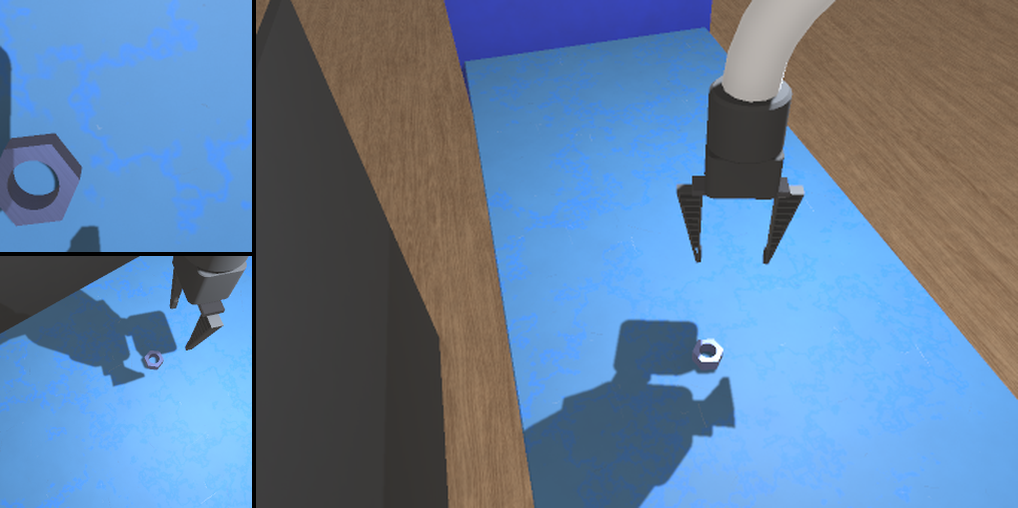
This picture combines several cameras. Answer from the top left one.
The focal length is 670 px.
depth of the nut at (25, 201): 277 millimeters.
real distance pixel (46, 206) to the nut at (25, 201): 12 millimeters.
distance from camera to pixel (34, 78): 274 millimeters.
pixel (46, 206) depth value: 270 millimeters.
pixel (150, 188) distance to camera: 287 millimeters.
